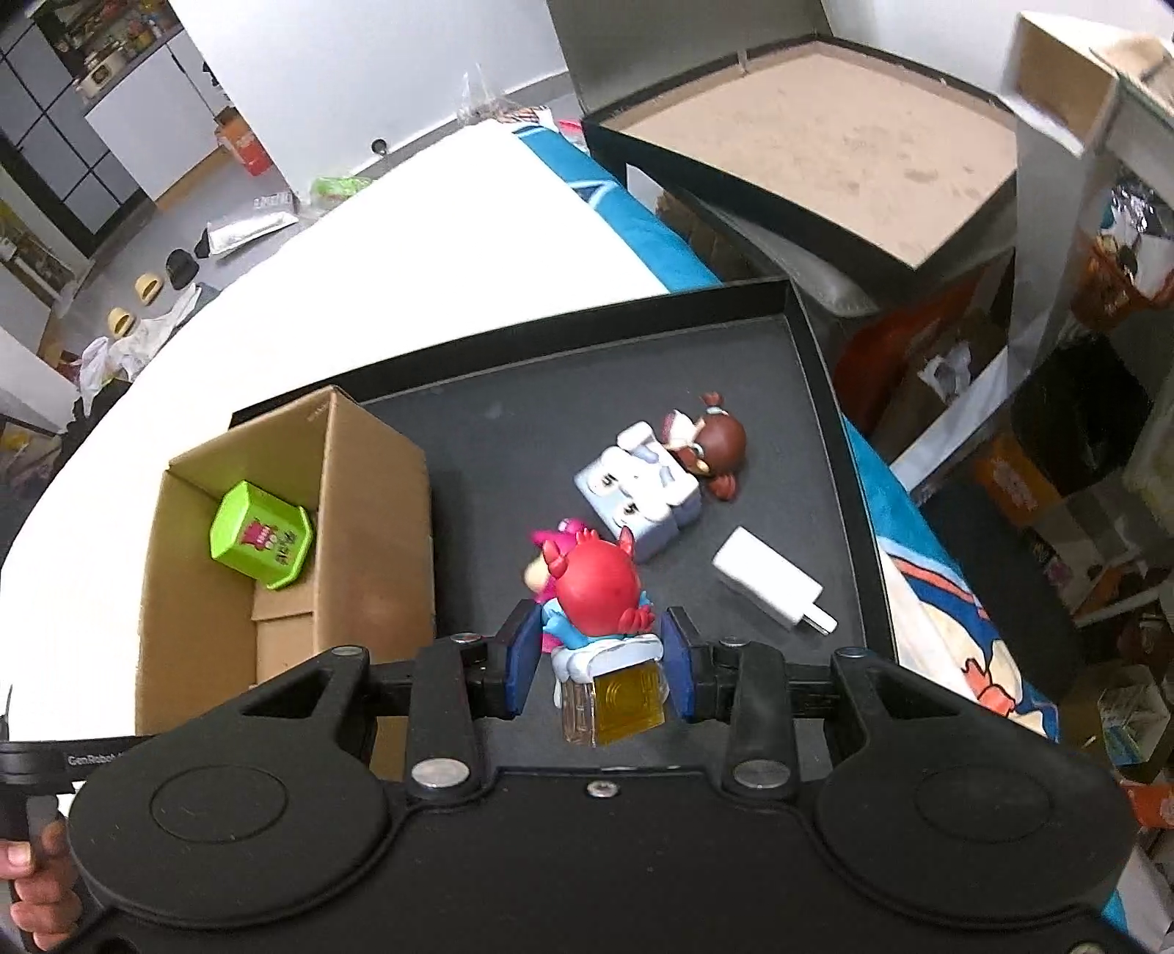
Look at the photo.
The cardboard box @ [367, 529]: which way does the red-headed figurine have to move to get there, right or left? Left
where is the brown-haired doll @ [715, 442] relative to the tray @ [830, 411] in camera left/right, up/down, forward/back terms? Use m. 0.064 m to the left, 0.018 m down, 0.002 m back
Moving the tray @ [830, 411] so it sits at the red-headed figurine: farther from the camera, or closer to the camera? Closer
